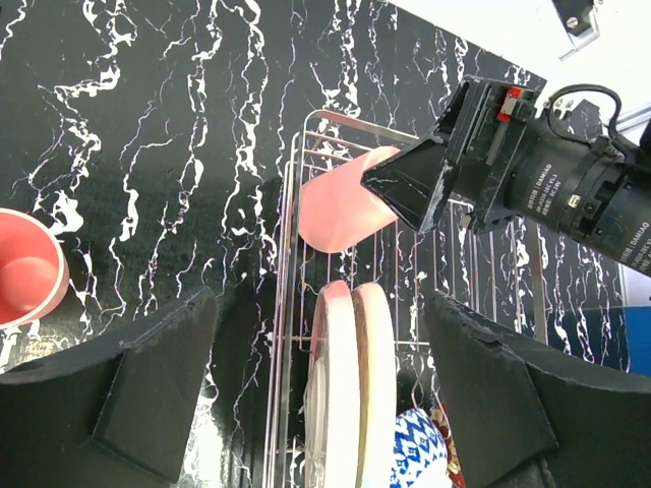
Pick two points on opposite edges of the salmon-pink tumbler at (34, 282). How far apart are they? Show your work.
Actual size ≈ 6.7 cm
Edge pixels: (34, 219), (34, 319)
Size in the image = 319 − 219 = 100 px
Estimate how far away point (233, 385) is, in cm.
39.7
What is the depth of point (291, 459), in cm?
40.8
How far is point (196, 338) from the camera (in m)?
0.13
